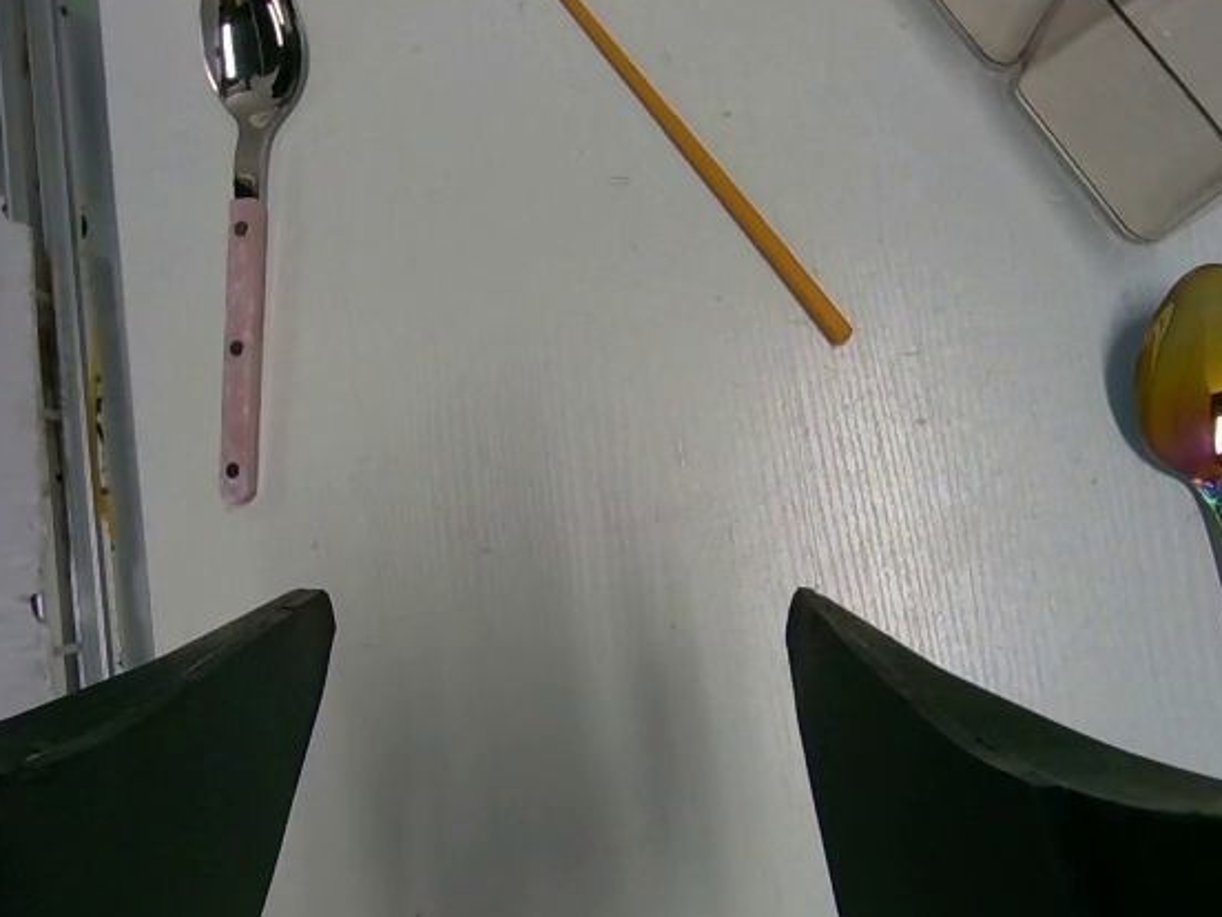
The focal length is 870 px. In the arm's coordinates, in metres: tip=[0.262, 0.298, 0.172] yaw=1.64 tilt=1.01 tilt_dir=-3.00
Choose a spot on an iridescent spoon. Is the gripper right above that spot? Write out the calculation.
Iridescent spoon: pixel (1205, 362)
Where the gripper would land: (630, 620)
Error right in the picture ~ 0.179 m
Error up in the picture ~ 0.079 m
Picture right, in the arm's axes = (cos(yaw), sin(yaw)) = (cos(1.64), sin(1.64)) = (-0.069, 0.998)
Picture up, in the arm's axes = (-sin(yaw), cos(yaw)) = (-0.998, -0.069)
Move = error right * picture right + error up * picture up = 0.179 * (-0.069, 0.998) + 0.079 * (-0.998, -0.069) = (-0.091, 0.173) m
Goal = tip + move = (0.262, 0.298) + (-0.091, 0.173) = (0.171, 0.471) m
Distance to move = sqrt((-0.091)**2 + 0.173**2) = 0.195 m
Lined up (within 0.02 m)? 0.195 >= 0.02, so no
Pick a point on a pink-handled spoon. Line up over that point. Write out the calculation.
Pink-handled spoon: pixel (251, 27)
Where the gripper would land: (630, 620)
Error right in the picture ~ -0.141 m
Error up in the picture ~ 0.220 m
Picture right, in the arm's axes = (cos(yaw), sin(yaw)) = (cos(1.64), sin(1.64)) = (-0.069, 0.998)
Picture up, in the arm's axes = (-sin(yaw), cos(yaw)) = (-0.998, -0.069)
Move = error right * picture right + error up * picture up = -0.141 * (-0.069, 0.998) + 0.220 * (-0.998, -0.069) = (-0.210, -0.156) m
Goal = tip + move = (0.262, 0.298) + (-0.210, -0.156) = (0.052, 0.142) m
Distance to move = sqrt((-0.210)**2 + (-0.156)**2) = 0.262 m
Lined up before the move (within 0.02 m)? 0.262 >= 0.02, so no
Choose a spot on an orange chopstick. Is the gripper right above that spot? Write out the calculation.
Orange chopstick: pixel (758, 229)
Where the gripper would land: (630, 620)
Error right in the picture ~ 0.046 m
Error up in the picture ~ 0.138 m
Picture right, in the arm's axes = (cos(yaw), sin(yaw)) = (cos(1.64), sin(1.64)) = (-0.069, 0.998)
Picture up, in the arm's axes = (-sin(yaw), cos(yaw)) = (-0.998, -0.069)
Move = error right * picture right + error up * picture up = 0.046 * (-0.069, 0.998) + 0.138 * (-0.998, -0.069) = (-0.141, 0.036) m
Goal = tip + move = (0.262, 0.298) + (-0.141, 0.036) = (0.121, 0.334) m
Distance to move = sqrt((-0.141)**2 + 0.036**2) = 0.146 m
Lined up (within 0.02 m)? 0.146 >= 0.02, so no
